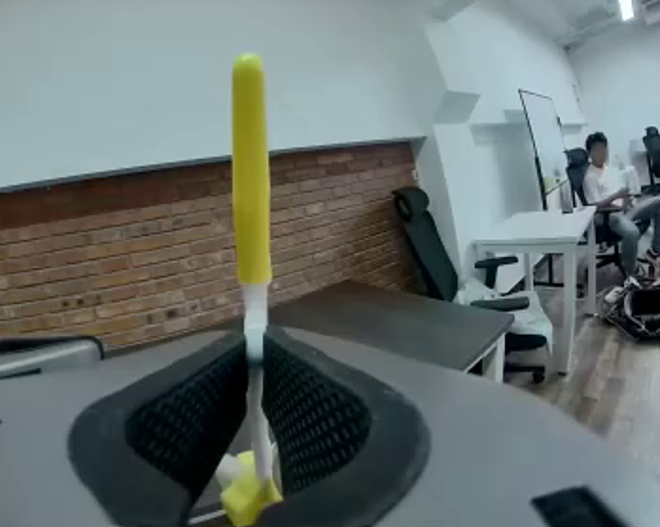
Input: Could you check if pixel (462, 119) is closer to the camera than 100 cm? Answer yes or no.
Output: no
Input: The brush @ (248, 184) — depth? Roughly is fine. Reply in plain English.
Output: Its depth is about 9 cm.
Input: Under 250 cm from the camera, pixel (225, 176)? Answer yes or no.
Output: yes
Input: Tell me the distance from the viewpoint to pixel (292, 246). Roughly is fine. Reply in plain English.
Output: That's 130 cm.
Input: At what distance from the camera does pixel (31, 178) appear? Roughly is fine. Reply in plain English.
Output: 59 cm or so.
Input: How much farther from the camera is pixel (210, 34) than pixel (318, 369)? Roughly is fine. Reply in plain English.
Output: Just about 75 cm.
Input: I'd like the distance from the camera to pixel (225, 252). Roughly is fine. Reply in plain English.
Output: Roughly 113 cm.
